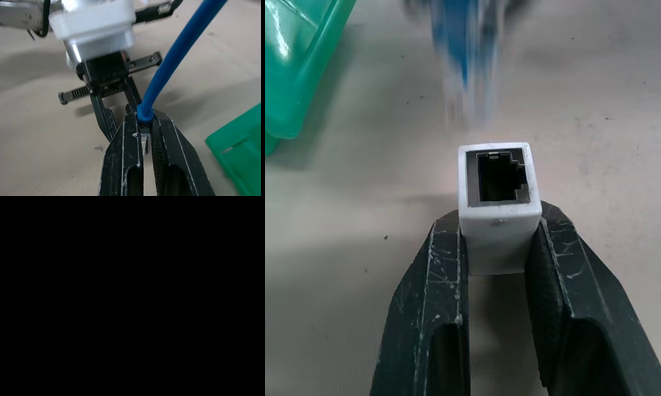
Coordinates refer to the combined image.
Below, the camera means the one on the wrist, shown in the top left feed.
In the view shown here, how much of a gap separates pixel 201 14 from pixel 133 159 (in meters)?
0.06

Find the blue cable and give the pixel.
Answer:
(179, 44)

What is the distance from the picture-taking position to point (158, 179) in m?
0.07

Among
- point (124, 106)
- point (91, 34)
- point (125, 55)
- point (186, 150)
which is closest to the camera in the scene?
point (186, 150)

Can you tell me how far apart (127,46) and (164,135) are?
0.246 feet

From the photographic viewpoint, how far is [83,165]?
14.5 cm

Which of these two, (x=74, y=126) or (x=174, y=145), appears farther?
(x=74, y=126)

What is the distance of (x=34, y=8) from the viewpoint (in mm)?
167

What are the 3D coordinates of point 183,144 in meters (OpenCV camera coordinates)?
(0.022, 0.019, 0.066)

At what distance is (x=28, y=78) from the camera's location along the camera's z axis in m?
0.22

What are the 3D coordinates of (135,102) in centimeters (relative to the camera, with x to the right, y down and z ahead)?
(0.4, 0.4, 14.9)

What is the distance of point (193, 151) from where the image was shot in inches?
2.52

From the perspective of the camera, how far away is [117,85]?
0.505 ft

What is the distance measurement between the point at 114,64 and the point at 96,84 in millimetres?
22

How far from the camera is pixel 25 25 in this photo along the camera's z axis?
0.606 ft

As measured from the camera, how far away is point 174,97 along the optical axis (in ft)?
0.62

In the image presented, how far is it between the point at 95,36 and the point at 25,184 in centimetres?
13.6

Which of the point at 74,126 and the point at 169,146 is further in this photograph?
the point at 74,126
